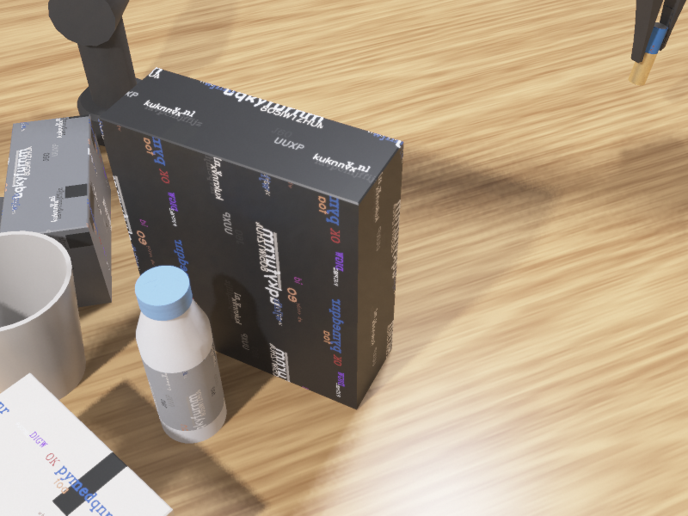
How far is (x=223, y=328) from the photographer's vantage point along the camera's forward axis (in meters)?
0.57

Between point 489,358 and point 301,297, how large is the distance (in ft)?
0.53

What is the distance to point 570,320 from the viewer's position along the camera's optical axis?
0.61 metres

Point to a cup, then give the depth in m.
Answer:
(50, 328), 0.510 m

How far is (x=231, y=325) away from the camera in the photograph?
1.835 ft

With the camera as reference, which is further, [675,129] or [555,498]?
[675,129]

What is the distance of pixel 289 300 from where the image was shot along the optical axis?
509 millimetres

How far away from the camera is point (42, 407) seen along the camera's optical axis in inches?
18.42

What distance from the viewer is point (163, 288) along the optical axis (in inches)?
18.17

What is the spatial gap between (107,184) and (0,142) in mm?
138

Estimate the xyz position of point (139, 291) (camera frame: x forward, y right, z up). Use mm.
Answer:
(460, -113, -19)

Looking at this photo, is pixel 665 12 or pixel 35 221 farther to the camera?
pixel 665 12

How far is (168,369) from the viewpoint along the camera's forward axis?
1.587 ft

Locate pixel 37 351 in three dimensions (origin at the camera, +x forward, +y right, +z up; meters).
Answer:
(0.515, -0.189, -0.058)

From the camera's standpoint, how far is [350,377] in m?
0.54

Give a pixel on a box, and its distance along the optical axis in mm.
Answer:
(63, 197), 588 mm

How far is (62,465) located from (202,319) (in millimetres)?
109

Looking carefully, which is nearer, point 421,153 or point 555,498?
point 555,498

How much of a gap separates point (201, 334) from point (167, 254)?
0.08 meters
